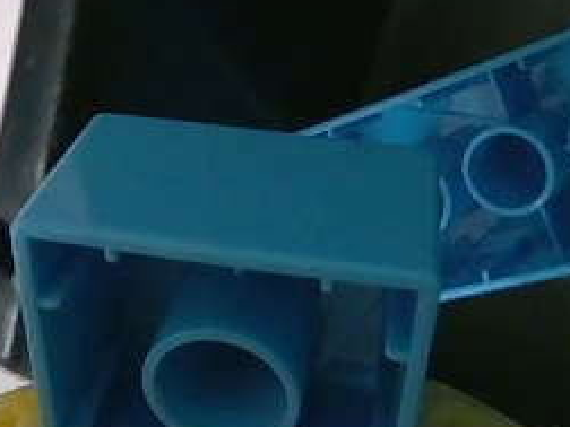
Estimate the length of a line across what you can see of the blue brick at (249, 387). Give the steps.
Actual size ≈ 3.1 cm
Opposite edges: (39, 387), (421, 387)
Size in the image = 421 - 39 = 382 px
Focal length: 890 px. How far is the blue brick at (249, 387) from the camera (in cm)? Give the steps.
Depth = focal length * actual size / size in the image = 890 * 3.1 / 382 = 7.2 cm
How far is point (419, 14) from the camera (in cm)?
15.2
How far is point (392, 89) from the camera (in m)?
0.16
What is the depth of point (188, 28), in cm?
11.3
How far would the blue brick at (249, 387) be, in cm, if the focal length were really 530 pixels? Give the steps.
Depth = focal length * actual size / size in the image = 530 * 3.1 / 382 = 4.3 cm
